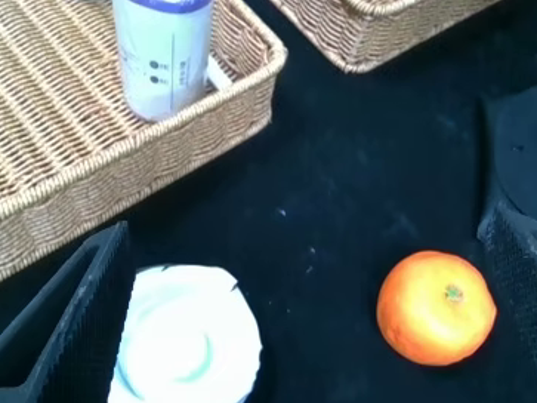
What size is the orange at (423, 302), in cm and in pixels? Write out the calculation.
Actual span ≈ 7.1 cm
Opposite edges: (384, 283), (487, 335)
Span in pixels = √((487 − 384)² + (335 − 283)²) = 115 px
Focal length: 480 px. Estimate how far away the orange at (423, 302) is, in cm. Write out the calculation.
Depth = focal length × actual span ÷ span in pixels = 480 × 7.1 ÷ 115 = 29.6 cm
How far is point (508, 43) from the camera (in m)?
0.497
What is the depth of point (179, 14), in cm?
28.5
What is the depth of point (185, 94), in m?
0.344
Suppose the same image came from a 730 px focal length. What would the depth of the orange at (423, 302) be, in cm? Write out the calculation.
Depth = focal length × actual span ÷ span in pixels = 730 × 7.1 ÷ 115 = 45.1 cm
